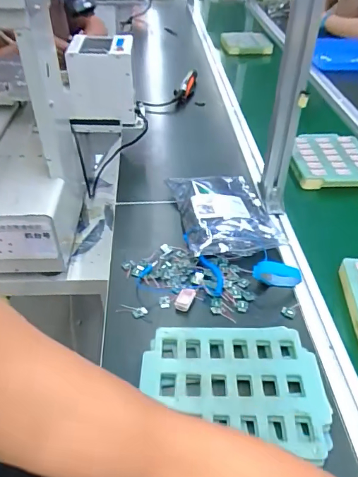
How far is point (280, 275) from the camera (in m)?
0.621
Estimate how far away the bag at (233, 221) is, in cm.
76.4
